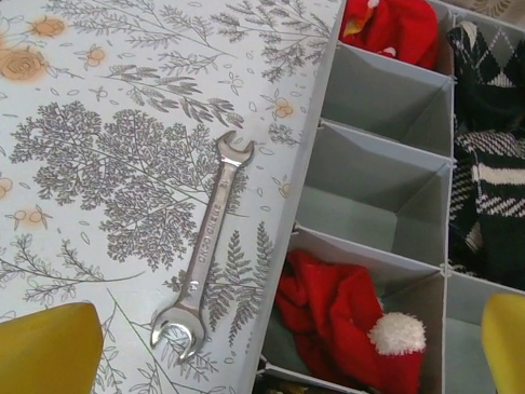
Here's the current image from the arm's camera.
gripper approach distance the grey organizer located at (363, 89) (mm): 206
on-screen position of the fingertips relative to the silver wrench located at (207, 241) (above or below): below
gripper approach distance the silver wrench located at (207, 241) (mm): 145
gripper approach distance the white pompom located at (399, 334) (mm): 60
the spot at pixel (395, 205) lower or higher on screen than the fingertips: higher
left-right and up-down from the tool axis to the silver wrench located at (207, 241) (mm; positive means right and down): (-48, +84)
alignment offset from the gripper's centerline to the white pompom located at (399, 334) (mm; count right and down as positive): (+48, +71)
